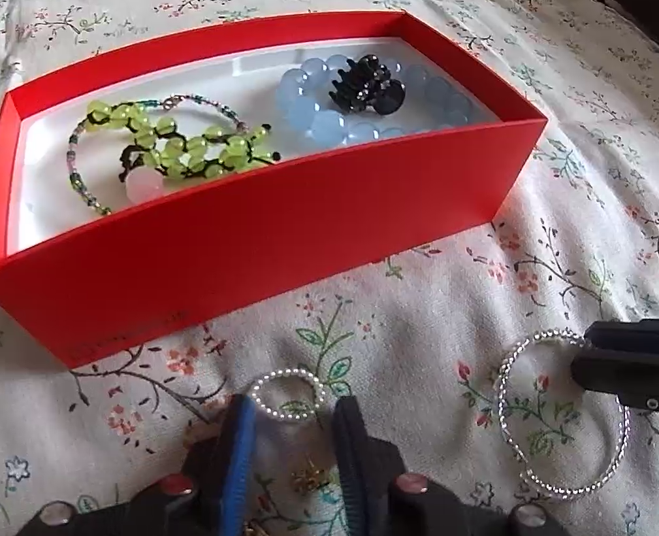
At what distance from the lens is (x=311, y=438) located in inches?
4.35

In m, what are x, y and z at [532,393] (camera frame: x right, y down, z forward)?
(0.073, 0.042, 0.124)

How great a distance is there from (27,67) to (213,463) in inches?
11.02

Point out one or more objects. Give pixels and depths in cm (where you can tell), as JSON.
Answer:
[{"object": "clear bead bracelet", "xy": [562, 491]}, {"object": "red box", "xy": [257, 223], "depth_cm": 9.9}, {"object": "small pearl ring", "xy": [287, 397]}, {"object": "green bead bracelet", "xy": [177, 149]}, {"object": "small gold earring", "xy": [311, 475], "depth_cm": 10.4}, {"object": "blue bead bracelet", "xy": [308, 114]}]

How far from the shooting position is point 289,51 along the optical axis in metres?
0.15

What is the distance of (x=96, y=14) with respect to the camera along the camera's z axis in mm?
220

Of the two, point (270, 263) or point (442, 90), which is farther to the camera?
point (442, 90)

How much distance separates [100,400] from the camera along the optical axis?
0.10 meters

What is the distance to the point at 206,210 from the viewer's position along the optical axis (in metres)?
0.09

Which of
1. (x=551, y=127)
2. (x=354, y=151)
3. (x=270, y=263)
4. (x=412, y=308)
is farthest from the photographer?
(x=551, y=127)

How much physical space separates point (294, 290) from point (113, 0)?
28.5 centimetres

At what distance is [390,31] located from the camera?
0.549 feet

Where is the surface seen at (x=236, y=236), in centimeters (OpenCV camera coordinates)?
(-2.3, -0.8, 9.9)

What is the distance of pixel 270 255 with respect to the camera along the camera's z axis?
113 mm

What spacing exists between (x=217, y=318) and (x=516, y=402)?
10.5 centimetres

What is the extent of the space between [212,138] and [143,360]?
7.0 cm

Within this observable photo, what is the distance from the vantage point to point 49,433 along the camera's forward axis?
0.09 m

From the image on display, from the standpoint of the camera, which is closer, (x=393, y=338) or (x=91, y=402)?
(x=91, y=402)
